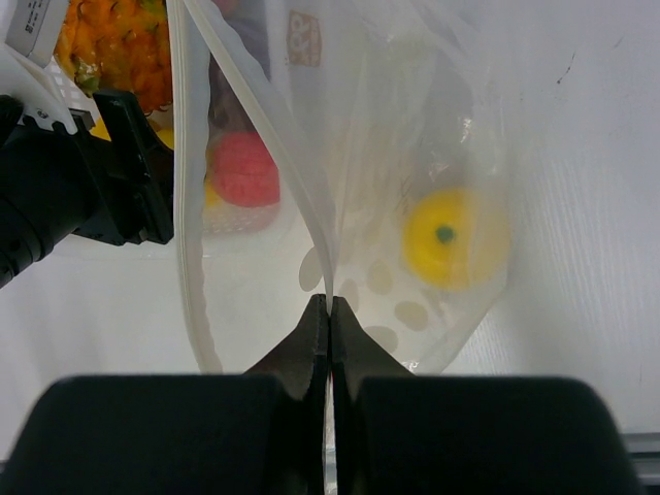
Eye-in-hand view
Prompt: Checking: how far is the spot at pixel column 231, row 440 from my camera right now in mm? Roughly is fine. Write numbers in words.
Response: Thirty-one millimetres.

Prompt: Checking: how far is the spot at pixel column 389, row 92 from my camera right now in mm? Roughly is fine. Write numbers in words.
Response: Three hundred forty-one millimetres.

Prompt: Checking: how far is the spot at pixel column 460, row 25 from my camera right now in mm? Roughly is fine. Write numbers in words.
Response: Three hundred twenty-three millimetres.

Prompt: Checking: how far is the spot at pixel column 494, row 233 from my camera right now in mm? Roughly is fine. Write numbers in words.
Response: Three hundred forty-three millimetres.

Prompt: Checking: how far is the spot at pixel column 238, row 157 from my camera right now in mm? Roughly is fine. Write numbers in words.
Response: Three hundred twenty-three millimetres.

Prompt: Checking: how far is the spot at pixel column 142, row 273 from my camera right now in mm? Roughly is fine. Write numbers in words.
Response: Four hundred fifty-seven millimetres.

